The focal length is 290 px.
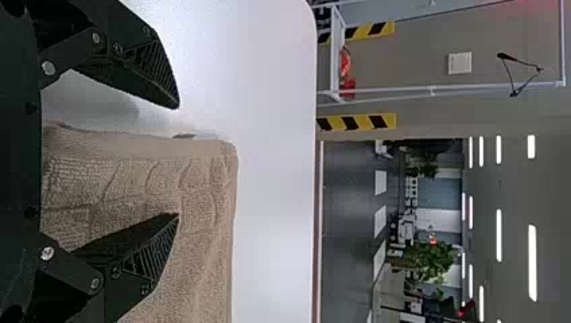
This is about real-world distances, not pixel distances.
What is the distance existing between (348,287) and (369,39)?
362.5cm

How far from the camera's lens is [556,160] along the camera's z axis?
423.0 cm

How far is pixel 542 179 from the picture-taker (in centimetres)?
471.3

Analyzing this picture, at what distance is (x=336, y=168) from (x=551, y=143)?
11.460 ft

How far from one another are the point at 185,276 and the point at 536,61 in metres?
2.10

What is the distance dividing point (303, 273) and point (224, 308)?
0.21 meters

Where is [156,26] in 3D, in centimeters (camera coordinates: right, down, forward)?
(-9.2, -9.6, 20.7)

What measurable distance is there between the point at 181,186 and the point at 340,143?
3.82 m

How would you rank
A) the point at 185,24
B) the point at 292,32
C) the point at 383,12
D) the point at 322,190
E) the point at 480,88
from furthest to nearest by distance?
the point at 322,190 > the point at 383,12 > the point at 480,88 > the point at 292,32 > the point at 185,24

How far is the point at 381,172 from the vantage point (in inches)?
292.25

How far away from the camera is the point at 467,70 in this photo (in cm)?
173.0

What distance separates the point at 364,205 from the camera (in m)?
5.41

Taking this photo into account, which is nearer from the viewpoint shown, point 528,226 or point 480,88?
point 480,88

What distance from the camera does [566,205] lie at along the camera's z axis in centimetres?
395.3

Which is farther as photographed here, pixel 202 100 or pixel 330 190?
pixel 330 190

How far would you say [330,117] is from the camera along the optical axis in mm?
2089

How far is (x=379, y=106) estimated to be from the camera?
6.370ft

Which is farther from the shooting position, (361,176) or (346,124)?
(361,176)

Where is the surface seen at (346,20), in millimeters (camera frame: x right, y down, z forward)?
(440, -1005, 2089)

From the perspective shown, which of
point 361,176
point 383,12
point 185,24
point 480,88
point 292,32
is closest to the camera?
point 185,24

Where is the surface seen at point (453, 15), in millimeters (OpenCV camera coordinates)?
(1039, -899, 1791)

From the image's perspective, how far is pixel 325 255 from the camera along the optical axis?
3366 millimetres

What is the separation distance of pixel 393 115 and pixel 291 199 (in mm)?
1695
